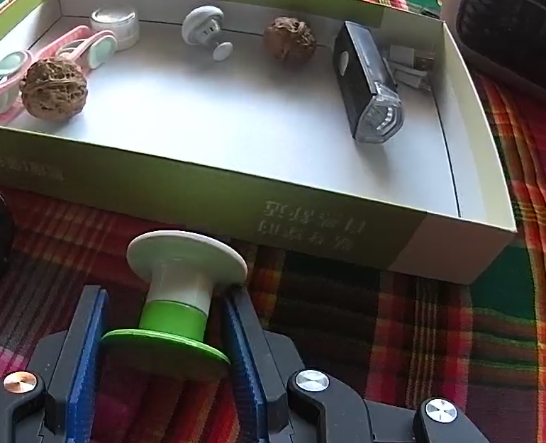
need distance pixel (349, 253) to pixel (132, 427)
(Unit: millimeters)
91mm
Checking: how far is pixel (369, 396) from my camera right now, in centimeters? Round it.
13cm
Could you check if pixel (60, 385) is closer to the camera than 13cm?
yes
